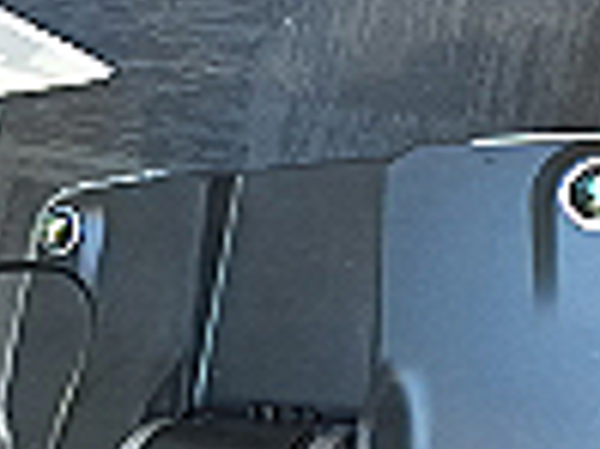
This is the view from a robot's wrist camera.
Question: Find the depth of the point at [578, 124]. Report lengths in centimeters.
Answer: 64.5 centimeters

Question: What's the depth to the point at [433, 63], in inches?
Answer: 29.1 inches

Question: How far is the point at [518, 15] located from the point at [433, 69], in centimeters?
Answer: 13.1 centimeters

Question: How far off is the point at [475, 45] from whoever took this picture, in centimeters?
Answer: 71.7 centimeters

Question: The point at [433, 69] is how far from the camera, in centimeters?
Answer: 73.8 centimeters

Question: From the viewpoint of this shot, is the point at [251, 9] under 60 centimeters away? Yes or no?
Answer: no

